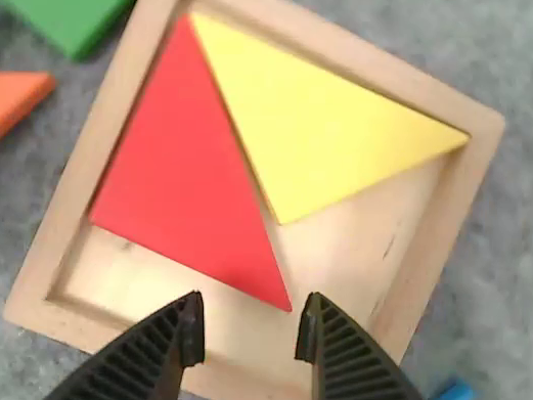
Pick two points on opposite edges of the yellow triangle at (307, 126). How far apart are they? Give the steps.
Real size: about 4.8 cm
Edges: (270, 206), (332, 73)
Size in pixels = sqrt((332 - 270)^2 + (206 - 73)^2) = 147 px
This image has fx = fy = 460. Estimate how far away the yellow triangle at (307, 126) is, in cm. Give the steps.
Distance from the camera = focal length * real size / size in pixels = 460 * 4.8 / 147 = 15.0 cm
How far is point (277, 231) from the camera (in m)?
0.16
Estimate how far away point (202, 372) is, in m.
0.16
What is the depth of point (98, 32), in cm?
14.3
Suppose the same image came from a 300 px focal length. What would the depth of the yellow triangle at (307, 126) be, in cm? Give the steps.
Distance from the camera = focal length * real size / size in pixels = 300 * 4.8 / 147 = 9.8 cm
